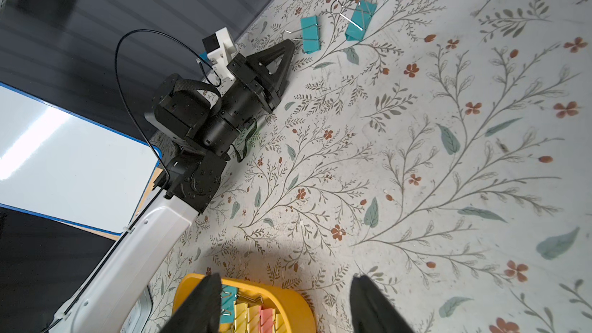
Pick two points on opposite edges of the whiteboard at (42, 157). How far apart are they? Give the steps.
True span ≈ 20.3 cm
Edge pixels: (21, 210), (63, 110)
Span in the image = √((63 - 21)² + (210 - 110)²) = 108 px
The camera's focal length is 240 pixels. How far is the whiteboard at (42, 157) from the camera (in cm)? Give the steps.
Depth = focal length · true span / span in the image = 240 · 20.3 / 108 = 45.1 cm
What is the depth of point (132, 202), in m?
0.504
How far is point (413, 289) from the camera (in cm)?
24.4
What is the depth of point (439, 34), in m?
0.283
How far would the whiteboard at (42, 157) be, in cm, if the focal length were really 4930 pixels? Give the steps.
Depth = focal length · true span / span in the image = 4930 · 20.3 / 108 = 926.7 cm
